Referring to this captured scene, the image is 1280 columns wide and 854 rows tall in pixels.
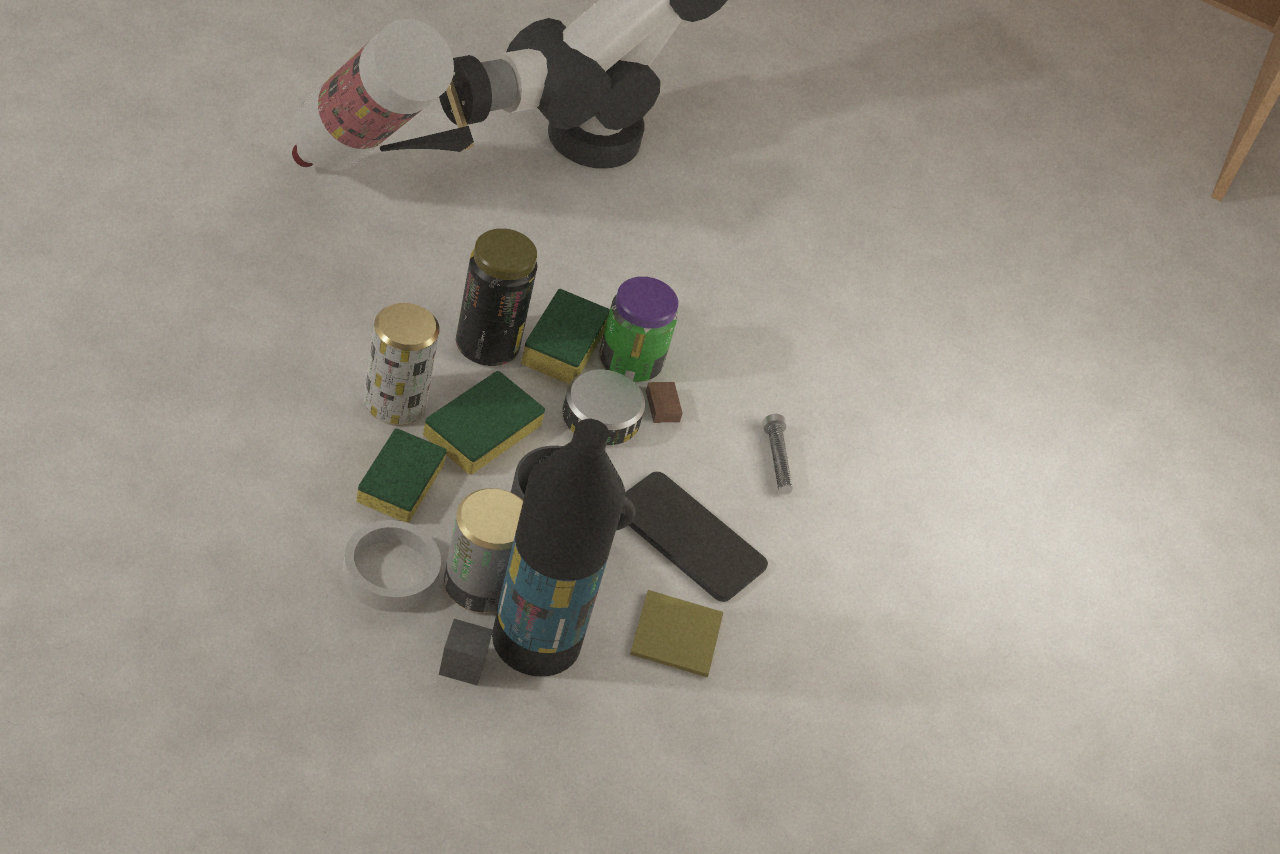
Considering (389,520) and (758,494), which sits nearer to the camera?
(389,520)

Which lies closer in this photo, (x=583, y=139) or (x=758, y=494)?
(x=758, y=494)

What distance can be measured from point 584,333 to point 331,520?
36.5 cm

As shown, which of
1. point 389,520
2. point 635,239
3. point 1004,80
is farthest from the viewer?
point 1004,80

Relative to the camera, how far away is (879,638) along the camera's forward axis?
81.87 inches

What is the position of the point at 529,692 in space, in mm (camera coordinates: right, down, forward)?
(-105, 253, 1956)

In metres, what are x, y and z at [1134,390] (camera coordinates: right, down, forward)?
(0.575, -0.042, 2.391)

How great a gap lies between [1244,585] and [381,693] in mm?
948

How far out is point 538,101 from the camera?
232.4cm

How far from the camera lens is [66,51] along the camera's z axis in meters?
2.42

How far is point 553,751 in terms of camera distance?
6.293ft

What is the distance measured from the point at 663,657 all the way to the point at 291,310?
57.3cm

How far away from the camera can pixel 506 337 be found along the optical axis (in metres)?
2.19

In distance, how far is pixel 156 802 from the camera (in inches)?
71.10

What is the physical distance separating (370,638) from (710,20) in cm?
110.0

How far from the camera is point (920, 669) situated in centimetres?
206.4

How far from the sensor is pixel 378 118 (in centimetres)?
212.9
